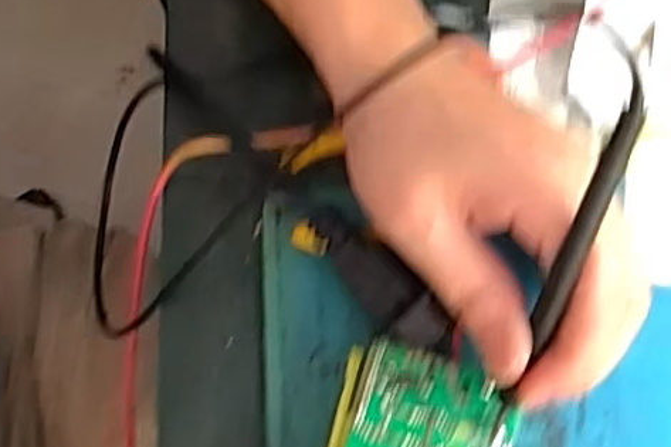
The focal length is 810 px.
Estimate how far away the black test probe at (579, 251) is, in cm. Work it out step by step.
Endpoints: (642, 82), (493, 430)
Actual size ~ 11.5 cm
Apparent size = sqrt((642 - 493)**2 + (430 - 82)**2) = 379 px
Depth = focal length * actual size / apparent size = 810 * 11.5 / 379 = 24.6 cm
